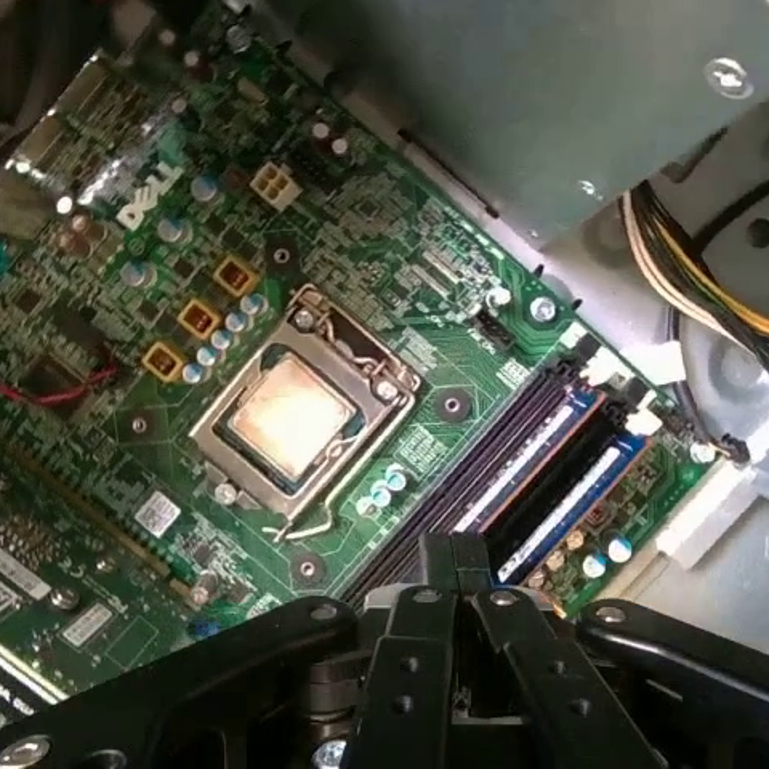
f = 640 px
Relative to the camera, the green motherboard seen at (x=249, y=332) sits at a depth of 20.8 cm.
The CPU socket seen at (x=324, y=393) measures 6.7 cm across.
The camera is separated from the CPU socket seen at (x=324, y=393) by 20.7 cm.
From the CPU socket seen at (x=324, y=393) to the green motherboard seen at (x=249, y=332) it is 3.2 cm.
